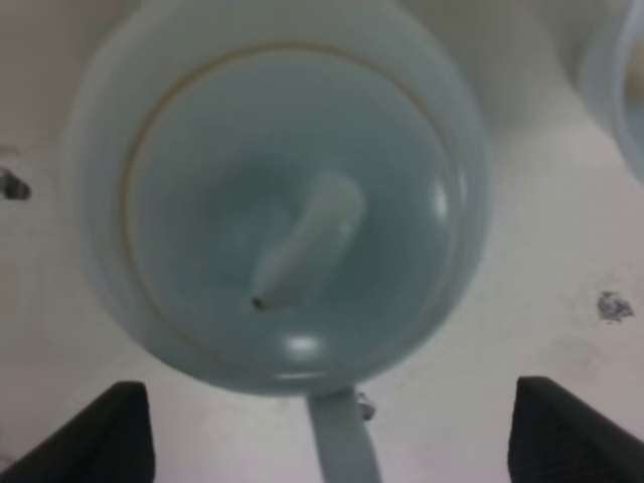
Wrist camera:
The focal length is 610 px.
[request] How far is the spot at pixel [475, 280] from where the picture was taken in cm?
[reply] approximately 17.4 centimetres
[request] How far is the teapot near [281, 201] from where the picture was taken in cm?
[reply] approximately 7.9 centimetres
[request] How far is the spot at pixel [105, 200] from where the picture was taken in cm?
[reply] approximately 8.3 centimetres
[request] How far is the spot at pixel [247, 25] from where the picture was taken in cm?
[reply] approximately 8.0 centimetres
[request] How far is the spot at pixel [67, 459] from where the picture was taken in cm?
[reply] approximately 8.8 centimetres
